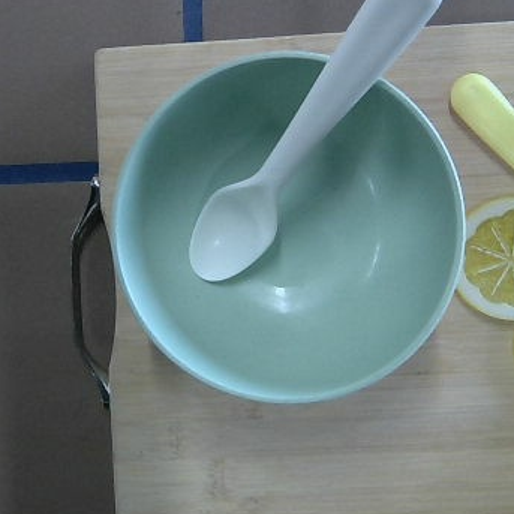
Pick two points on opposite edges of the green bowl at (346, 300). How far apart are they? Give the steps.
True size ≈ 13.4 cm
Edges: (288, 53), (288, 402)
Size in pixels = 402 - 53 = 349 px
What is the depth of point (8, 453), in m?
0.362
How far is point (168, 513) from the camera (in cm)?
34.1
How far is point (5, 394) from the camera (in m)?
0.362
